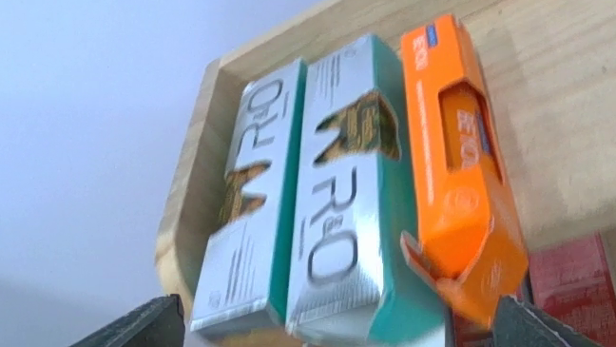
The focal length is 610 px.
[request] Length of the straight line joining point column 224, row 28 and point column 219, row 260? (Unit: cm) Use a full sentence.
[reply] The estimated distance from point column 219, row 260 to point column 224, row 28 is 25.4 centimetres.
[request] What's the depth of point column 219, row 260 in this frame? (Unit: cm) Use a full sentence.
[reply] In this image, the depth of point column 219, row 260 is roughly 30.7 centimetres.
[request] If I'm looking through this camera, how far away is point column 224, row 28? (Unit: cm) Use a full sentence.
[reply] Looking through the camera, point column 224, row 28 is about 50.5 centimetres away.
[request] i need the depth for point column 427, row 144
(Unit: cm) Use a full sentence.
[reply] In camera coordinates, point column 427, row 144 has a depth of 28.0 centimetres.
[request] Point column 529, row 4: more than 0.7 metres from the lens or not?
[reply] no
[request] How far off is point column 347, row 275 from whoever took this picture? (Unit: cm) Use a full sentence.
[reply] Point column 347, row 275 sits 25.4 centimetres from the camera.
